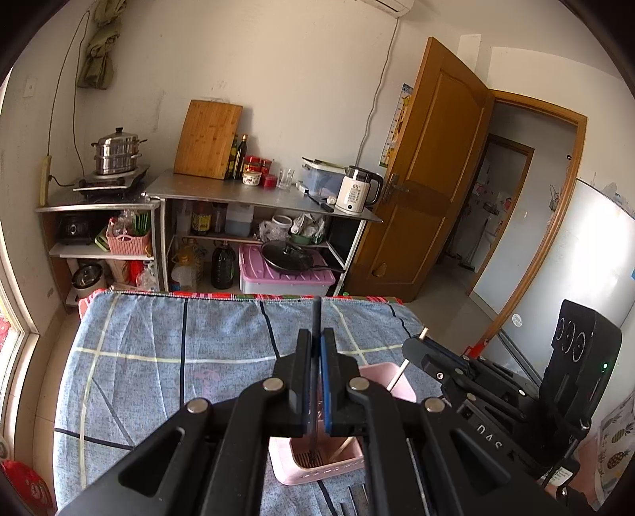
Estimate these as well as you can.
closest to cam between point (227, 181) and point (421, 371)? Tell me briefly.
Closer: point (421, 371)
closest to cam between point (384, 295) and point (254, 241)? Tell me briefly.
Closer: point (254, 241)
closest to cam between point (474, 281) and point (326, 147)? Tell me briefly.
Closer: point (326, 147)
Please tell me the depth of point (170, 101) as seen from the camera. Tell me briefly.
The camera is 0.93 m from point (170, 101).
